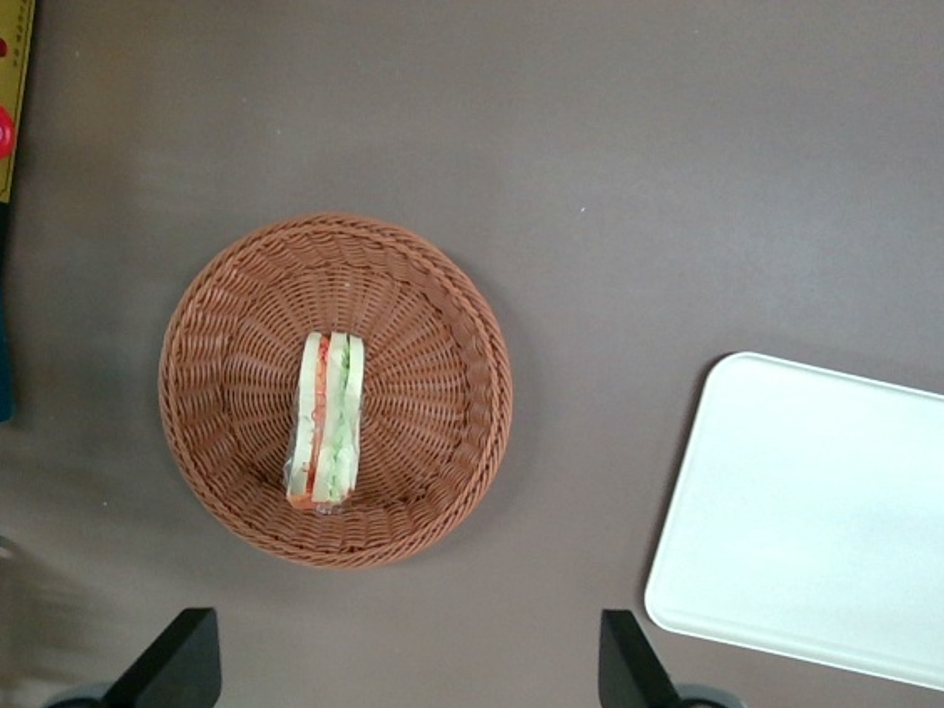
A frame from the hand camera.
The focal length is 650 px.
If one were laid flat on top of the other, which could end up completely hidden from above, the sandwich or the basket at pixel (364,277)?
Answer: The sandwich
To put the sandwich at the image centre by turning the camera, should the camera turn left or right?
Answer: Left
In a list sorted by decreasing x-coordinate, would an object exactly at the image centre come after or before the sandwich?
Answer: Before
